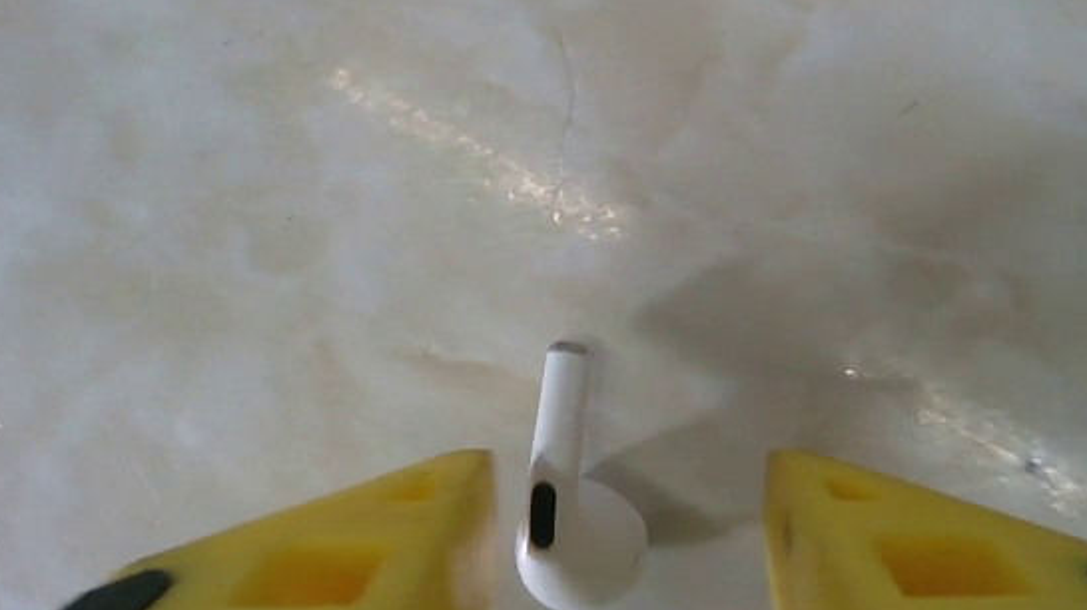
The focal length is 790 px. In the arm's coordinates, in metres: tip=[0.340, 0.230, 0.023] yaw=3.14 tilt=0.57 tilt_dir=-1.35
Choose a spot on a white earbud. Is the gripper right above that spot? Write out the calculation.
White earbud: pixel (583, 539)
Going straight down, the gripper lands at: (644, 465)
Gap right in the image ≈ -0.005 m
Gap up in the image ≈ -0.005 m
Image right, in the arm's axes = (cos(yaw), sin(yaw)) = (cos(3.14), sin(3.14)) = (-1.000, 0.002)
Image up, in the arm's axes = (-sin(yaw), cos(yaw)) = (-0.002, -1.000)
Move = gap right × image right + gap up × image up = -0.005 × (-1.000, 0.002) + (-0.005) × (-0.002, -1.000) = (0.005, 0.005) m
New position = tip + move = (0.340, 0.230) + (0.005, 0.005) = (0.345, 0.235) m
Length of the move = √(0.005² + 0.005²) = 0.007 m
Lined up (within 0.02 m)? 0.007 < 0.02, so yes
